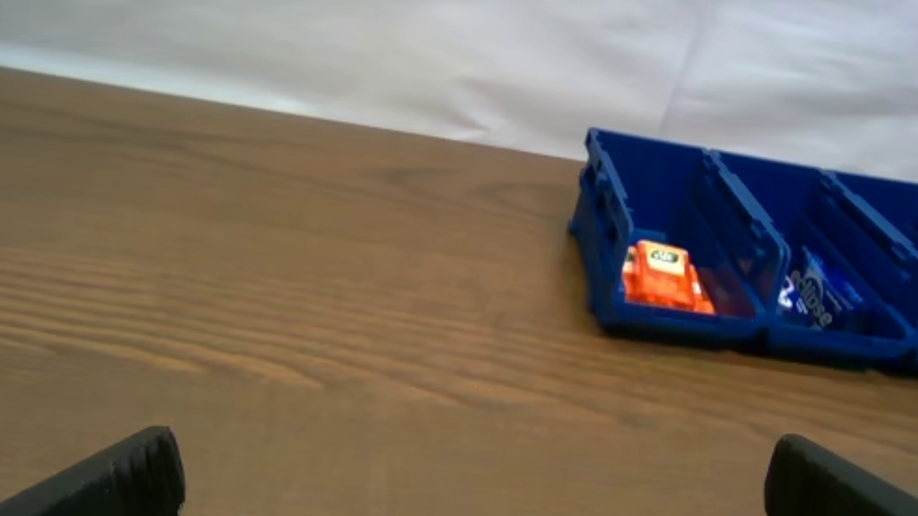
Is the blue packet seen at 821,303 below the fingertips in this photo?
no

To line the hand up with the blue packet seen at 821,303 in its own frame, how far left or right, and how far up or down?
22.2 cm to the right; 14.0 cm down

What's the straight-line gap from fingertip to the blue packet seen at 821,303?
approximately 38.9 cm

